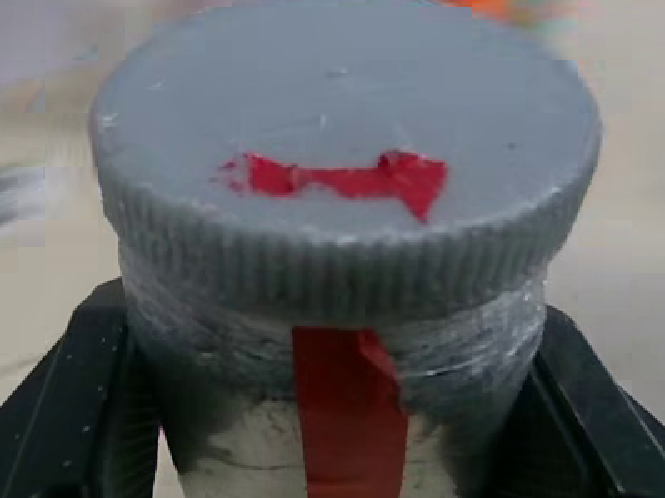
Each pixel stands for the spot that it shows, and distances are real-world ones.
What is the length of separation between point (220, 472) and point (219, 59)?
4.4 cm

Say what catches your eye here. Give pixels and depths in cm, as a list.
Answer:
- lid (347, 149): 5.8 cm

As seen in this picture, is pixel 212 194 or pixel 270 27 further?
pixel 270 27

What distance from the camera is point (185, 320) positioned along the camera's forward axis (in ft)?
0.194

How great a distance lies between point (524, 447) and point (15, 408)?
5.3 centimetres

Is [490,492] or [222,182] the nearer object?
[222,182]

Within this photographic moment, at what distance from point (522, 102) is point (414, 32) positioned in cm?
1.6

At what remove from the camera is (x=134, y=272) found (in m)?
0.062

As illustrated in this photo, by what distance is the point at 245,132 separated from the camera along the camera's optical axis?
0.195ft

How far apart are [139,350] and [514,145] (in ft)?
0.141

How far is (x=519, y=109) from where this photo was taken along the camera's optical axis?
64 mm

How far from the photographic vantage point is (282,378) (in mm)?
58

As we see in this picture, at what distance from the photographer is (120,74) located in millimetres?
66

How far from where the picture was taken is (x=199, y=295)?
2.23 inches

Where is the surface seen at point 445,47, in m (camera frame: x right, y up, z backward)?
(0.012, 0.022, -0.072)

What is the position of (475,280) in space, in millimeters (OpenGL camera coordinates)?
(12, -3, -56)

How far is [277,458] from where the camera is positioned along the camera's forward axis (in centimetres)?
6.4
